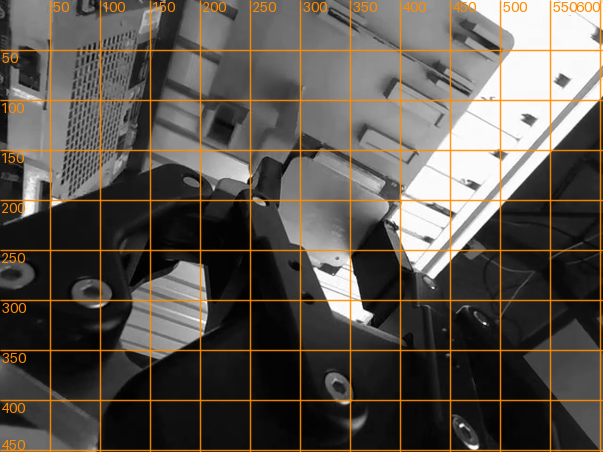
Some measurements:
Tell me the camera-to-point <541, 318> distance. approx. 168.2 centimetres
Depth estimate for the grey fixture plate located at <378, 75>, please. approx. 32.7 centimetres
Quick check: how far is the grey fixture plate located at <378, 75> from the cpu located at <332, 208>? approx. 22.9 centimetres
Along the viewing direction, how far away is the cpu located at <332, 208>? approx. 14.3 centimetres
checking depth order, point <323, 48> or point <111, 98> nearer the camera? point <111, 98>
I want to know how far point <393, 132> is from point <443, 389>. approx. 31.0 centimetres
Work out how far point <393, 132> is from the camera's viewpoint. approx. 35.4 centimetres
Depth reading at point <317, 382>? approx. 6.0 centimetres
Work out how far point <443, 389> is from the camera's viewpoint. approx. 7.4 centimetres
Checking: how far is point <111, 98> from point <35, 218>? approx. 23.4 centimetres
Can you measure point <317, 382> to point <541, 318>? approx. 199.9 centimetres
